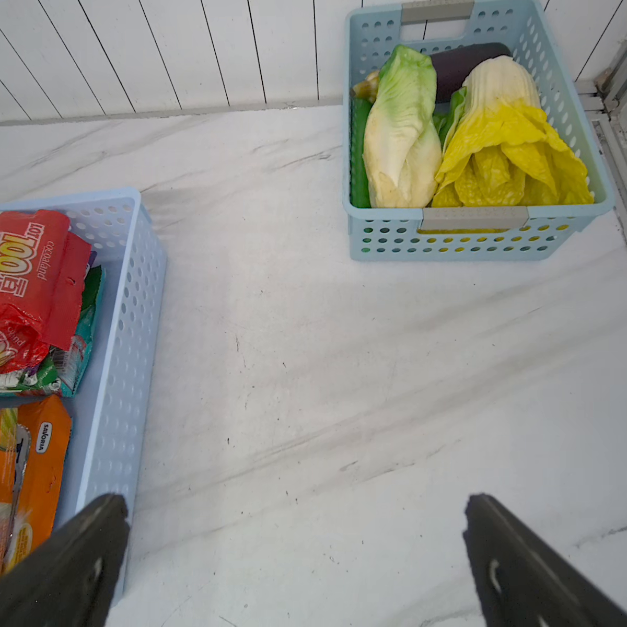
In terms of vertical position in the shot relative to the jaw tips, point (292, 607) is further down.
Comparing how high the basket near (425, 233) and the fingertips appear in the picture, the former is higher.
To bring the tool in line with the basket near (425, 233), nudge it right.
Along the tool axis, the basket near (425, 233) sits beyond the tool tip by 25.1 centimetres.
